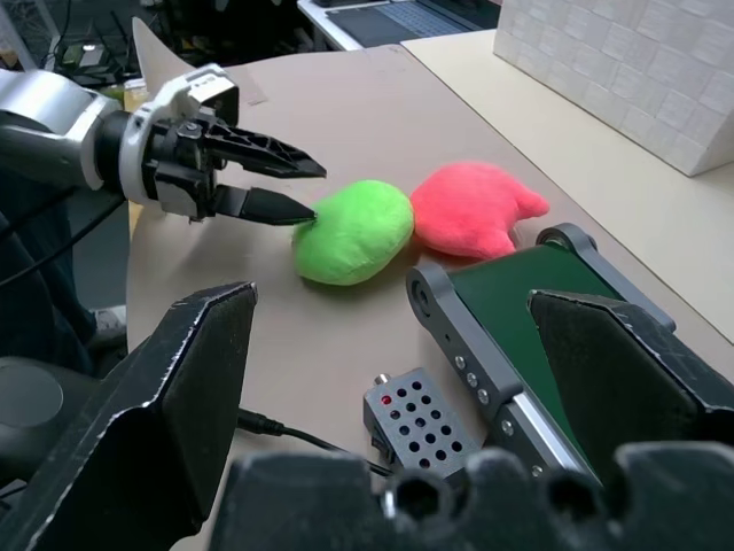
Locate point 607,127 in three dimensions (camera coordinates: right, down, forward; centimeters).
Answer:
(29.1, -17.3, 52.8)

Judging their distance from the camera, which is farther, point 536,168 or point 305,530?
point 536,168

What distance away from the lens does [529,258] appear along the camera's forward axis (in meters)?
0.280

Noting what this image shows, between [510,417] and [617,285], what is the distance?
109 mm

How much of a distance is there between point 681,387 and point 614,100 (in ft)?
1.767

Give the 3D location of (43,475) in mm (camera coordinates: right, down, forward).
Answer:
(-37, 23, 52)

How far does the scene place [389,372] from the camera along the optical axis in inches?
11.26

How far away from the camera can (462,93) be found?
1.949 ft

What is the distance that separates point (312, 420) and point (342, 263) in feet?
0.339

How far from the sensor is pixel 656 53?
1.427 ft

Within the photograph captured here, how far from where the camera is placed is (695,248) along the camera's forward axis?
37.9cm

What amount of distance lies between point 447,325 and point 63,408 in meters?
0.300

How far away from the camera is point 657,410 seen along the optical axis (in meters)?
0.064

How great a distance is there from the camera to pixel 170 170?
281mm

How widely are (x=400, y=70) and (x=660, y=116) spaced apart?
332mm

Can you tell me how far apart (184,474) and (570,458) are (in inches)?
7.11

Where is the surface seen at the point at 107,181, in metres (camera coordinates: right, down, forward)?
(-0.169, -0.062, 0.299)

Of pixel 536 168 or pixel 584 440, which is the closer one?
pixel 584 440

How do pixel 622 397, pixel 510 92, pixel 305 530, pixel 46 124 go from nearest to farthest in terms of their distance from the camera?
1. pixel 305 530
2. pixel 622 397
3. pixel 46 124
4. pixel 510 92

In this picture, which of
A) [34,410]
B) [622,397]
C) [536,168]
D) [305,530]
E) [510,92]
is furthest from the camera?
[510,92]

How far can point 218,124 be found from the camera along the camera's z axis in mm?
287

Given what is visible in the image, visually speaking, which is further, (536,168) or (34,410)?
(536,168)

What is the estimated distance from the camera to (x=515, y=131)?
0.525 m
